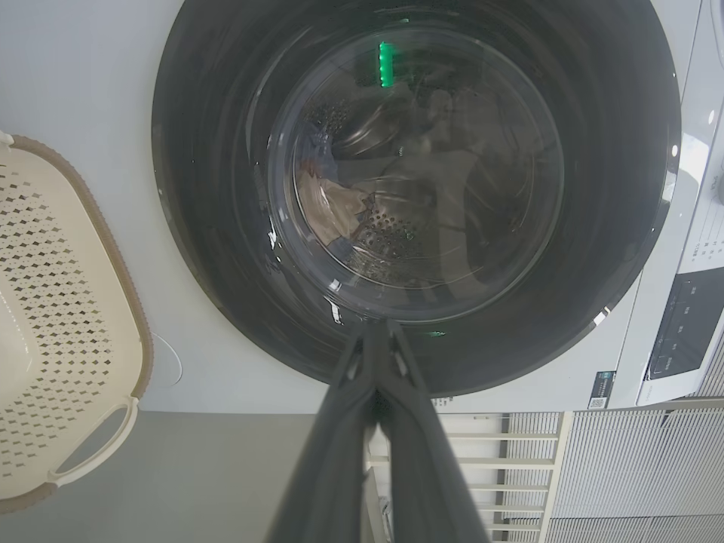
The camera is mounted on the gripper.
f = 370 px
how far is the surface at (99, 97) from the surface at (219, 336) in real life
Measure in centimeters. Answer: 28.8cm
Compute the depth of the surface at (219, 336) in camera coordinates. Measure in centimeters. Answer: 48.6cm
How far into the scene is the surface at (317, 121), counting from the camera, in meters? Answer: 0.384m
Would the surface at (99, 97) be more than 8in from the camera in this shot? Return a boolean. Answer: true
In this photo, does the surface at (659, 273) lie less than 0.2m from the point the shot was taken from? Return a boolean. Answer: false
